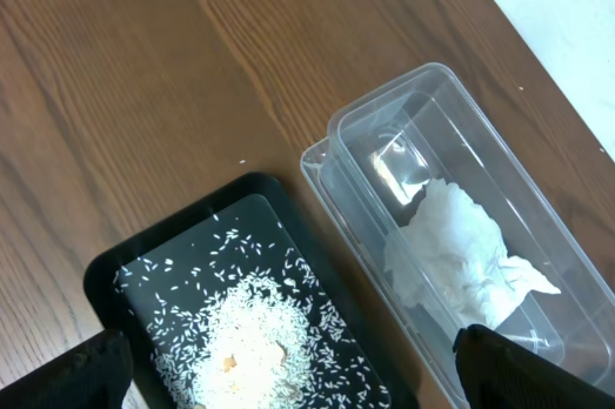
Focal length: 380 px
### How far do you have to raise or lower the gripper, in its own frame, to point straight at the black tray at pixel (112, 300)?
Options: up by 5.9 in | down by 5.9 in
down by 5.9 in

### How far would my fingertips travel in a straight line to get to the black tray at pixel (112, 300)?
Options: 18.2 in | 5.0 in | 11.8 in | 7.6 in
11.8 in

